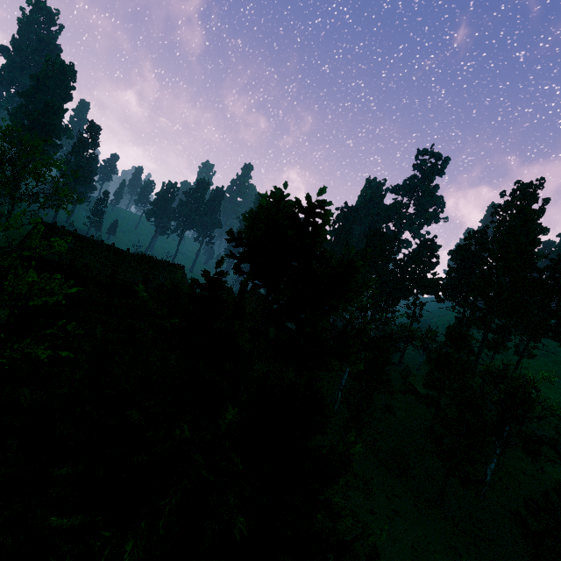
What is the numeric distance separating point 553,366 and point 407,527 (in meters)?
68.6

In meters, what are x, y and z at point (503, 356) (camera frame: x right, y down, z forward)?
(53.24, 18.09, 66.94)

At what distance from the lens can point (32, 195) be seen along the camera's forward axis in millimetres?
34031

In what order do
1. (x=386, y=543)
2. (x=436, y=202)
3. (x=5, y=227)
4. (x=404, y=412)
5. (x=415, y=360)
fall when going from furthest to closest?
(x=436, y=202) > (x=415, y=360) > (x=404, y=412) > (x=386, y=543) > (x=5, y=227)

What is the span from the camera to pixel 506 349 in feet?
156

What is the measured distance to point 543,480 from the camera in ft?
83.5

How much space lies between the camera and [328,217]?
3.27 metres

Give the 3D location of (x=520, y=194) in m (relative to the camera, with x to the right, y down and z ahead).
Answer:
(48.80, -17.57, 57.09)

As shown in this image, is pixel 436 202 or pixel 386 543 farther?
pixel 436 202

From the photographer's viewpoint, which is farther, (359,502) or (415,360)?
(415,360)

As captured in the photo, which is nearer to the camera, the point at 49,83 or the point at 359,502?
the point at 359,502

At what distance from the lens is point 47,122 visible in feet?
235

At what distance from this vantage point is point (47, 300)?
931 centimetres

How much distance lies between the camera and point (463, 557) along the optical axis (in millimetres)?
16312

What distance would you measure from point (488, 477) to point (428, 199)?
70885mm

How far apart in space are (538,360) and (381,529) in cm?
7187

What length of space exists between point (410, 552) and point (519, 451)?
75.9ft

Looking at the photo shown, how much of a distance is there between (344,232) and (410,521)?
6590 cm

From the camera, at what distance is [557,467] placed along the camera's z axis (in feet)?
91.7

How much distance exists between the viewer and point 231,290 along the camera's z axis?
62.7 m

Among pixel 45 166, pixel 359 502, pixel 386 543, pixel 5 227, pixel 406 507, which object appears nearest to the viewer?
pixel 5 227

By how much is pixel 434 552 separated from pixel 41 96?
382 feet

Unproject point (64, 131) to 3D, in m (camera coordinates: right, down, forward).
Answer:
(-58.93, -40.76, 76.50)
